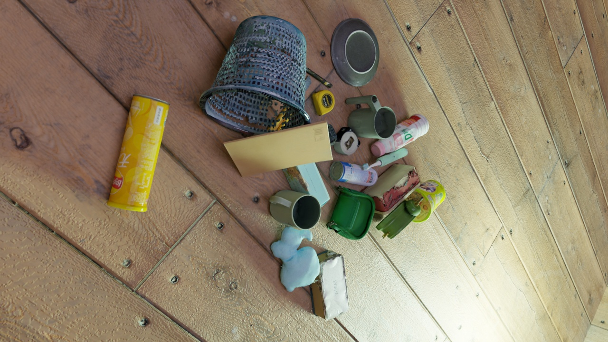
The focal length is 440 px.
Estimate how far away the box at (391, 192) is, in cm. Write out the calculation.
Edge pixels: (374, 203), (415, 167)
Real size ≈ 15.3 cm
Apparent size = √((415 - 374)² + (203 - 167)²) = 55 px
Distance from the camera = focal length · real size / apparent size = 440 · 15.3 / 55 = 122.4 cm
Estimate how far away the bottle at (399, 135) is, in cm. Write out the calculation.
Edge pixels: (371, 152), (427, 119)
Real size ≈ 18.7 cm
Apparent size = √((427 - 371)² + (152 - 119)²) = 65 px
Distance from the camera = focal length · real size / apparent size = 440 · 18.7 / 65 = 126.6 cm
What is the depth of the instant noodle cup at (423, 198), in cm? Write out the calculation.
Edge pixels: (443, 187), (412, 221)
Real size ≈ 14.1 cm
Apparent size = √((443 - 412)² + (221 - 187)²) = 46 px
Distance from the camera = focal length · real size / apparent size = 440 · 14.1 / 46 = 134.9 cm
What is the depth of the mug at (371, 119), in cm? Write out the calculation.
Edge pixels: (347, 119), (396, 119)
Real size ≈ 12.8 cm
Apparent size = 396 - 347 = 49 px
Distance from the camera = focal length · real size / apparent size = 440 · 12.8 / 49 = 114.9 cm
